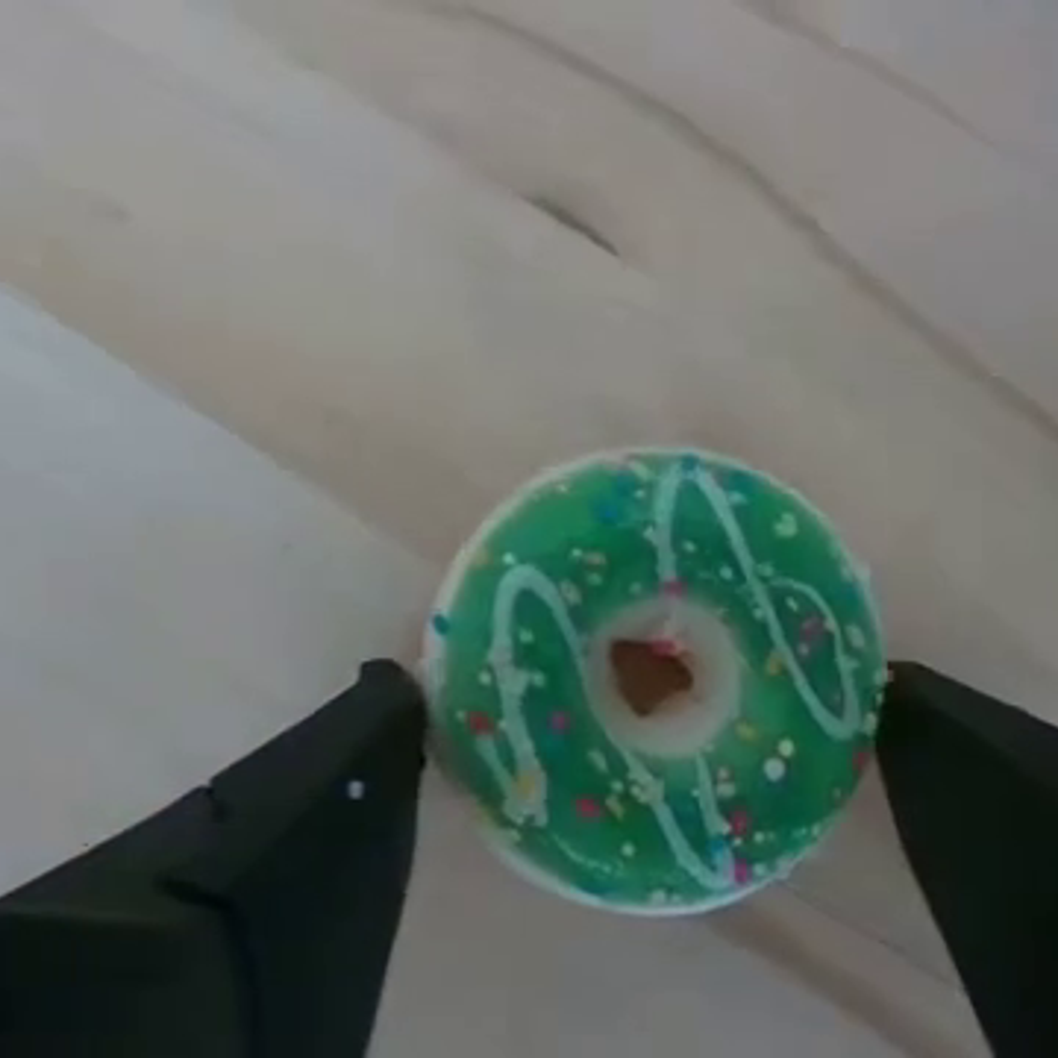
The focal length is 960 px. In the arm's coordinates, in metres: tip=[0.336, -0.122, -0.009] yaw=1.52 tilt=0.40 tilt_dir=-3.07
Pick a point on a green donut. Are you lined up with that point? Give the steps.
Green donut: at (653, 683)
Going straight down, the gripper lands at: (653, 696)
Error right in the image ≈ 0.000 m
Error up in the image ≈ 0.003 m
Image right, in the arm's axes = (cos(yaw), sin(yaw)) = (cos(1.52), sin(1.52)) = (0.051, 0.999)
Image up, in the arm's axes = (-sin(yaw), cos(yaw)) = (-0.999, 0.051)
Move = error right × image right + error up × image up = 0.000 × (0.051, 0.999) + 0.003 × (-0.999, 0.051) = (-0.003, 0.000) m
Target = tip + move = (0.336, -0.122) + (-0.003, 0.000) = (0.333, -0.122) m
Distance to move = √((-0.003)² + 0.000²) = 0.003 m
Lined up (within 0.02 m)? 0.003 < 0.02, so yes
